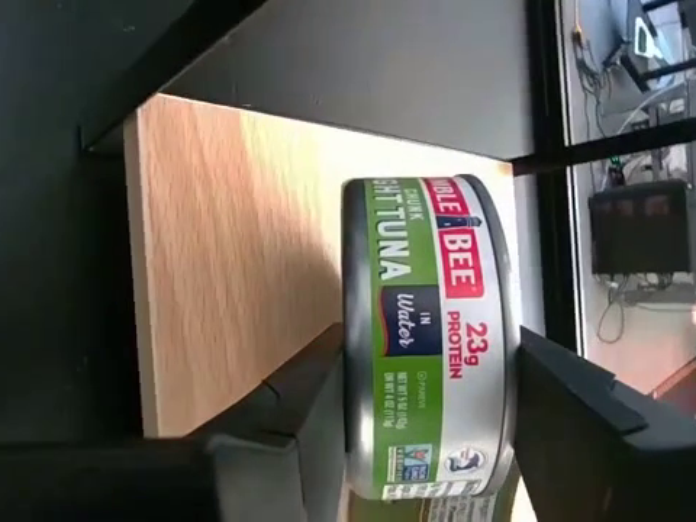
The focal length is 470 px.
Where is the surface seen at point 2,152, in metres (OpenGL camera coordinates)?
(-0.104, 0.033, -0.151)

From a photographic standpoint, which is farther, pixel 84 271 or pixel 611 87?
pixel 611 87

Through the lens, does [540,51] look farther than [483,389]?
Yes

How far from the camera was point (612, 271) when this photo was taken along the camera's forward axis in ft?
8.531

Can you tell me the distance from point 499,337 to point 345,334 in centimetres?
2.9

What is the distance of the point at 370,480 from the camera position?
0.092 meters

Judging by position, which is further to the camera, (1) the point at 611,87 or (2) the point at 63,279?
(1) the point at 611,87

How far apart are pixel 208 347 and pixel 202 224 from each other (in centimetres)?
3.7

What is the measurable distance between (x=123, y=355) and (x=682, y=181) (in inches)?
111.31

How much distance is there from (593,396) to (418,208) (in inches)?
1.93

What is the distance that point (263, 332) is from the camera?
6.22 inches

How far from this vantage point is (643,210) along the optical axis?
245.8 cm

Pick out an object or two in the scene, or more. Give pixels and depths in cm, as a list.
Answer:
- green-labelled tuna can (421, 319): 8.7 cm

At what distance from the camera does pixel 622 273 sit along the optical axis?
8.431 feet

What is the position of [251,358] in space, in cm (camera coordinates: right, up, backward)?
(-3.0, -3.1, -15.5)

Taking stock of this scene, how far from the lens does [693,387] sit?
3.349 metres

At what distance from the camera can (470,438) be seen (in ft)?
0.289

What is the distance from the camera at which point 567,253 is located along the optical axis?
1.216ft
